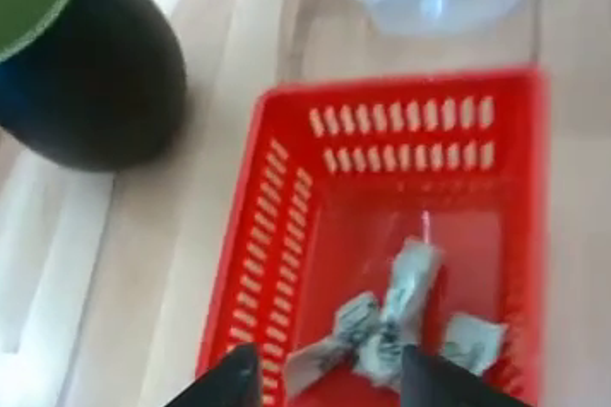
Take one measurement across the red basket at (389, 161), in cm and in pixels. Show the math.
True size ≈ 11.1 cm
Edge pixels: (219, 276), (540, 286)
Size in the image = √((540 − 219)² + (286 − 276)²) = 321 px
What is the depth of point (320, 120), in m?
0.238
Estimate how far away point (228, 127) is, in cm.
31.1
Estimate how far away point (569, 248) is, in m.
0.223
